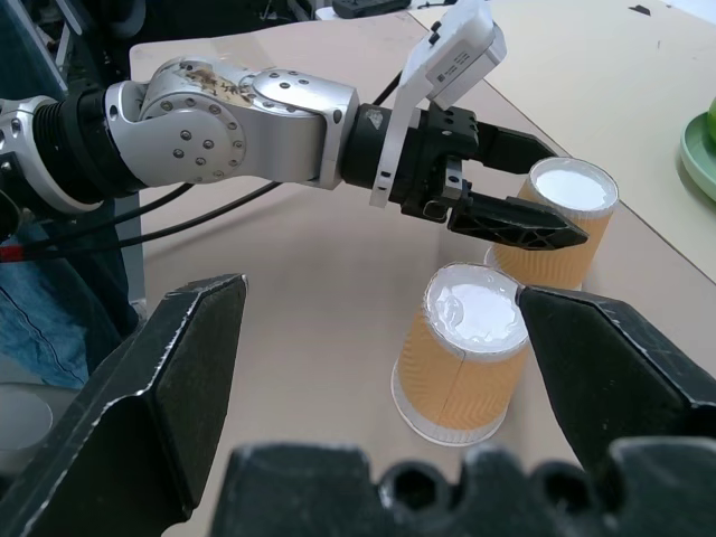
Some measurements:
**Question:** Work out how far the surface at (406, 378) is from the surface at (473, 205). [cm]
**Answer:** approx 10.2 cm

**Question:** Range to the surface at (190, 261) (cm)?
**Answer:** 33.4 cm, roughly.

**Question:** I'd like to know the distance between the surface at (470, 430) and the surface at (190, 261). [cm]
**Answer:** Somewhere around 22.9 cm.

**Question:** Say the depth of the surface at (473, 205). [cm]
**Answer:** 24.6 cm or so.

**Question:** The surface at (430, 424) is how far from the camera (cm)?
**Answer:** About 24.2 cm.

**Question:** Check whether the distance from the camera to the surface at (250, 370) is below 40 cm.
**Answer:** Yes

